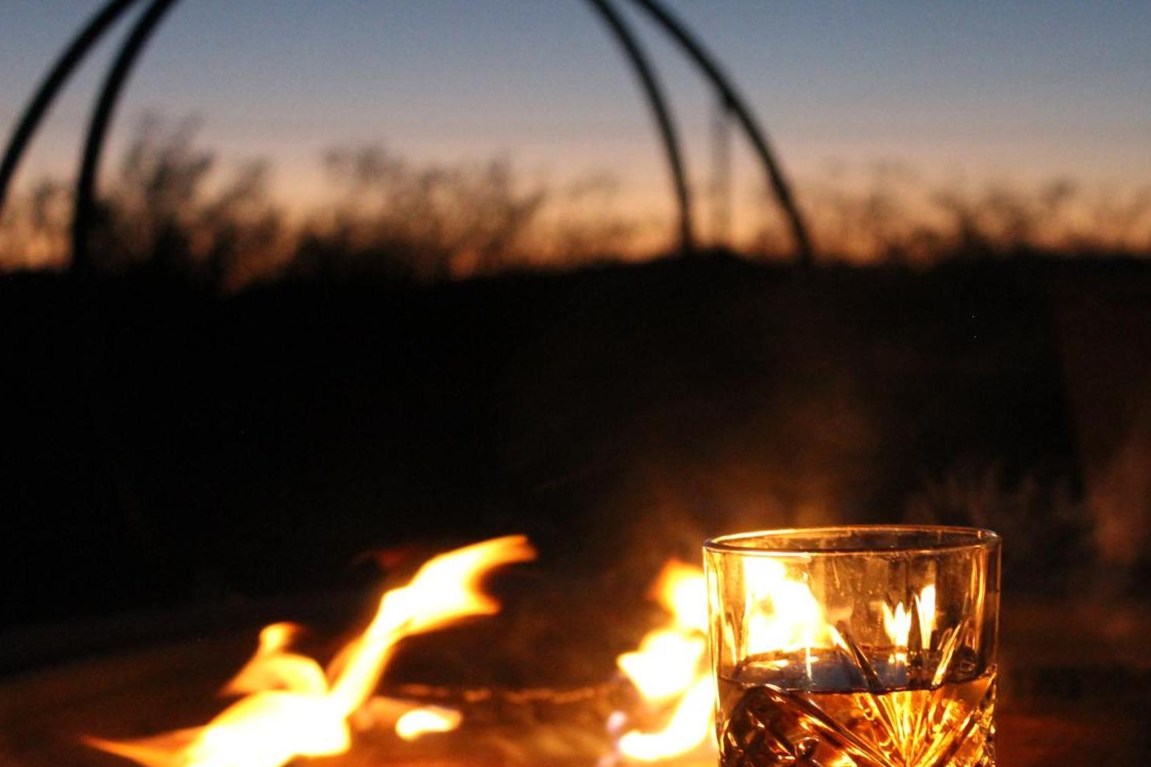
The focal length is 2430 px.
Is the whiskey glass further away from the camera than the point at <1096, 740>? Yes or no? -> no
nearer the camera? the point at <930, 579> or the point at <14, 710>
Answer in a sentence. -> The nearer to the camera, of the point at <930, 579> and the point at <14, 710>, is the point at <930, 579>.
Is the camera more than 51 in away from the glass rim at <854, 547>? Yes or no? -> no
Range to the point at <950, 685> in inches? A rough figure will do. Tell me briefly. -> The point at <950, 685> is at a depth of 26 in.
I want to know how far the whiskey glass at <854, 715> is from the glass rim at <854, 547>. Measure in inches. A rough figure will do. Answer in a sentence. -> From the whiskey glass at <854, 715> to the glass rim at <854, 547> it is 2 in.
